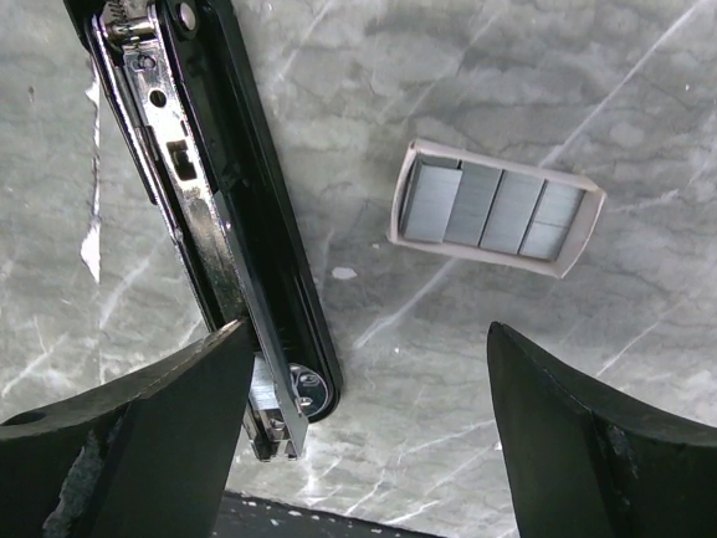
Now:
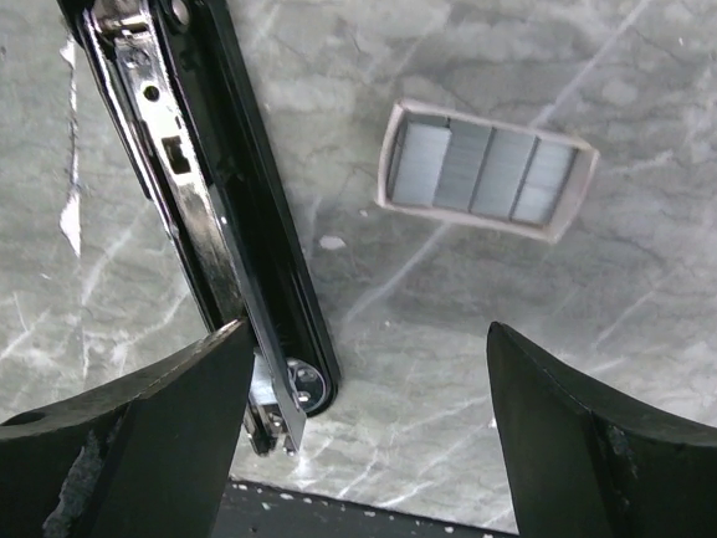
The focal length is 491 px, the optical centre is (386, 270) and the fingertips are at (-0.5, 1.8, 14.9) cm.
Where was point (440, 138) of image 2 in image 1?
[452, 179]
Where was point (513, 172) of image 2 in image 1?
[523, 210]
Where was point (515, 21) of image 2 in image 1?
[525, 67]
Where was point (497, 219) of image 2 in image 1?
[506, 254]
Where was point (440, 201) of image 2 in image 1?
[451, 237]
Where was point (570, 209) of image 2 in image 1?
[578, 247]
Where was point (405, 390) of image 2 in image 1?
[413, 414]
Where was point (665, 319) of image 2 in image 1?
[669, 349]
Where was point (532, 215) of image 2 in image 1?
[540, 251]
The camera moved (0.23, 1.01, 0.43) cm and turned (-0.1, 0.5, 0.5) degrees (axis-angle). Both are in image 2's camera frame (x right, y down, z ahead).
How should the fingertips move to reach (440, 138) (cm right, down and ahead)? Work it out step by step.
In image 1: (452, 179)
Lens distortion: small
Corrected for the turn = (452, 179) rotated by (0.1, -0.5, -0.5) degrees = (447, 178)
Disparity in y = 178 - 138 = 40 px
Pixels from centre = 178 - 270 = -92 px
Depth = (focal length * move down - pixels from centre * move ahead) / disparity = (491 * 1.01 - (-92) * 0.43) / 40 = (495.91 - (-39.56)) / 40 = 535.47 / 40 = 13.4 cm
Right of the camera = (x - centre x) * depth / focal length = (440 - 386) * 13.4 / 491 = 1.5 cm
Down from the camera = (y - centre y) * depth / focal length = (138 - 270) * 13.4 / 491 = -3.6 cm
From the fingertips = (right, down, depth) - fingertips = (1.5, -3.6, 13.4) - (-0.5, 1.8, 14.9) = (2.0, -5.4, -1.5) cm
Between the fingers? no
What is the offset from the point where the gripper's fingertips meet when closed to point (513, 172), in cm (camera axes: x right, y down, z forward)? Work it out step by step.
In image 1: (523, 210)
Lens distortion: small
Corrected for the turn = (523, 210) rotated by (0.1, -0.5, -0.5) degrees = (518, 208)
Disparity in y = 208 - 172 = 36 px
Pixels from centre = 208 - 270 = -62 px
Depth = (focal length * move down - pixels from centre * move ahead) / disparity = (491 * 1.01 - (-62) * 0.43) / 36 = (495.91 - (-26.66)) / 36 = 522.57 / 36 = 14.5 cm
Right of the camera = (x - centre x) * depth / focal length = (513 - 386) * 14.5 / 491 = 3.8 cm
Down from the camera = (y - centre y) * depth / focal length = (172 - 270) * 14.5 / 491 = -2.9 cm
From the fingertips = (right, down, depth) - fingertips = (3.8, -2.9, 14.5) - (-0.5, 1.8, 14.9) = (4.3, -4.7, -0.4) cm
Between the fingers? no
